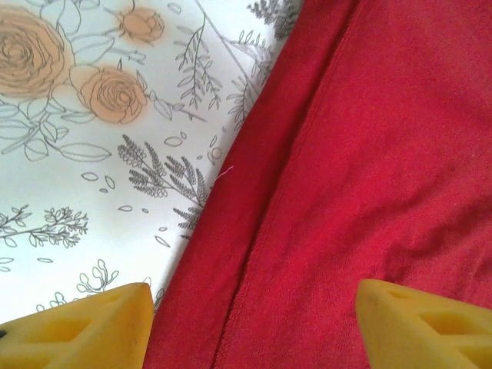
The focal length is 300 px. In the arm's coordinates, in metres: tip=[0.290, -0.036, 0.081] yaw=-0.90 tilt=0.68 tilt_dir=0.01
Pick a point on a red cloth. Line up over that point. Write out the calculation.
Red cloth: pixel (359, 177)
Where the gripper would land: (196, 261)
Error right in the image ≈ 0.109 m
Error up in the image ≈ 0.045 m
Image right, in the arm's axes = (cos(yaw), sin(yaw)) = (cos(-0.90), sin(-0.90)) = (0.622, -0.783)
Image up, in the arm's axes = (-sin(yaw), cos(yaw)) = (0.783, 0.622)
Move = error right * image right + error up * image up = 0.109 * (0.622, -0.783) + 0.045 * (0.783, 0.622) = (0.103, -0.057) m
Goal = tip + move = (0.290, -0.036) + (0.103, -0.057) = (0.393, -0.093) m
Distance to move = sqrt(0.103^2 + (-0.057)^2) = 0.118 m
Lined up before the move (within 0.02 m)? 0.118 >= 0.02, so no
